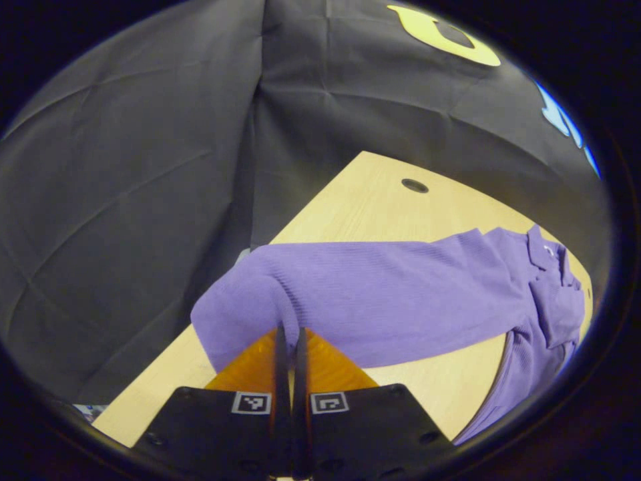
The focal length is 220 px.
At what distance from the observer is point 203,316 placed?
13.7 centimetres

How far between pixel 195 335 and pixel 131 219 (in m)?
0.461

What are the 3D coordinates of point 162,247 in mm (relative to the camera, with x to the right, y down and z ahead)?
(-449, 22, 484)

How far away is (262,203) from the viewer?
866mm

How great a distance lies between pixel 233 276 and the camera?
6.46 inches

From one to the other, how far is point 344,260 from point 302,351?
0.354 ft

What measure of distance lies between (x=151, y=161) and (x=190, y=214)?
0.231 meters

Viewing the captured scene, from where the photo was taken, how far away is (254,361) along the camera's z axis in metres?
0.094

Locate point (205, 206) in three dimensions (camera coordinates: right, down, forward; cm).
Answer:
(-36.4, -12.8, 59.6)

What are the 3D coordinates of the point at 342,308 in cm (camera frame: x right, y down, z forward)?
(1.9, 6.2, 16.1)

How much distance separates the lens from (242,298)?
0.149 metres

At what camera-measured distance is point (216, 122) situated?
49.5 cm

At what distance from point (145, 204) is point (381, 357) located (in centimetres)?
59.5

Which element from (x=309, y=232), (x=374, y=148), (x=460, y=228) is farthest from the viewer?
(x=374, y=148)

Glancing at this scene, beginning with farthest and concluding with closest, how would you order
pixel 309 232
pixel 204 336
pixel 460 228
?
pixel 460 228, pixel 309 232, pixel 204 336

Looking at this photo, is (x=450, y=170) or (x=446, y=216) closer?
(x=446, y=216)

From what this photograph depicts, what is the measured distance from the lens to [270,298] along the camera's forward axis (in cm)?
15.1

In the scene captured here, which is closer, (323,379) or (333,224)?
(323,379)

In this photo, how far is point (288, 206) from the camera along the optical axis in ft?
2.756

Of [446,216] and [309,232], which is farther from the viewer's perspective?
[446,216]

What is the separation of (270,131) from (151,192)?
47.9 cm

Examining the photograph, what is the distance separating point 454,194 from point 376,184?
190 mm

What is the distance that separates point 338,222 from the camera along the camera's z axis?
26.1 cm
